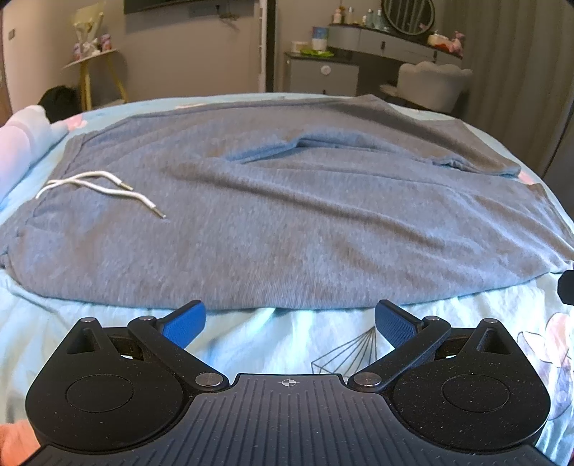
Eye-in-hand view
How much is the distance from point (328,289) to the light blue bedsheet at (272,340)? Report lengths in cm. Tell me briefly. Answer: Approximately 6.2 cm.
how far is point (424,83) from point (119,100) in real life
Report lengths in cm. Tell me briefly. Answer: Best guess: 198.9 cm.
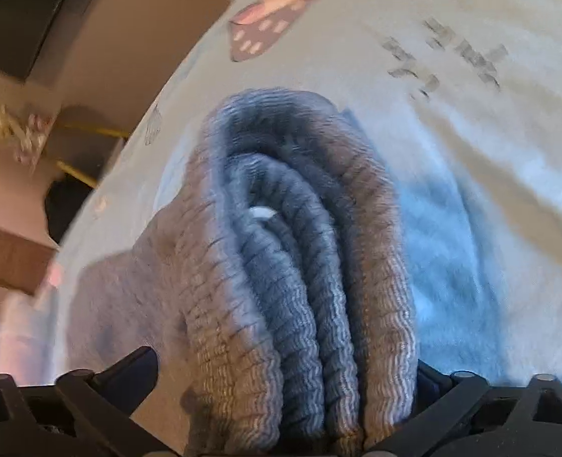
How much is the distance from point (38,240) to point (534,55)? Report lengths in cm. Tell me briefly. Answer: Approximately 319.1 cm.
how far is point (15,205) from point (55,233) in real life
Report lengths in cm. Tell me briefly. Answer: Best guess: 66.0 cm.
